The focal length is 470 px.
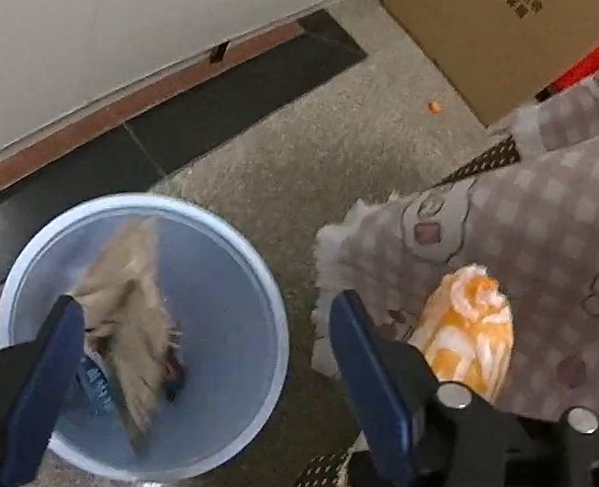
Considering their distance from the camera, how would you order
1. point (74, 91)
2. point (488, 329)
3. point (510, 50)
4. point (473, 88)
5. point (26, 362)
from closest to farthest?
point (26, 362) < point (488, 329) < point (74, 91) < point (510, 50) < point (473, 88)

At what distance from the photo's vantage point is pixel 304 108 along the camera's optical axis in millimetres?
884

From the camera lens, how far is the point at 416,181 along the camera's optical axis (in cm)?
96.9

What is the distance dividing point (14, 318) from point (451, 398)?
358 millimetres

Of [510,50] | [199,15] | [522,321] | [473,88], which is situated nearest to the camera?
[522,321]

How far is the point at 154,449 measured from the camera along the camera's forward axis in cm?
41.6

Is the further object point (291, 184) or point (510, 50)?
point (510, 50)

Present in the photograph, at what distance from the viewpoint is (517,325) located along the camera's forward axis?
31.7 cm

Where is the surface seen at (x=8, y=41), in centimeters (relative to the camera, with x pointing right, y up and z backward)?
(-27.2, 18.9, -35.4)

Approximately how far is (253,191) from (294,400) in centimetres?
34.1

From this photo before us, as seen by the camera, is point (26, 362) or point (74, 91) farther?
point (74, 91)

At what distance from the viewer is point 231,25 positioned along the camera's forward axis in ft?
2.313

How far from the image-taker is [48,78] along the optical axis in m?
0.465

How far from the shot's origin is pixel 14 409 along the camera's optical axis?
6.9cm

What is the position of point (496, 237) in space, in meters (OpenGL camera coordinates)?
(0.128, 0.001, -0.286)

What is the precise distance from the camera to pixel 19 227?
574 mm

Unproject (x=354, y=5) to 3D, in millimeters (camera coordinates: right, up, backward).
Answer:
(160, 593, -1087)

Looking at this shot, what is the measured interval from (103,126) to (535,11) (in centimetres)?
96.6

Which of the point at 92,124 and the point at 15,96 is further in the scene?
the point at 92,124

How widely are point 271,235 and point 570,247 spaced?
555mm

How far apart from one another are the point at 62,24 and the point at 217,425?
0.431 m

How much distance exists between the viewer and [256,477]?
0.629 meters

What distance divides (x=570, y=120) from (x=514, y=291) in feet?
0.582
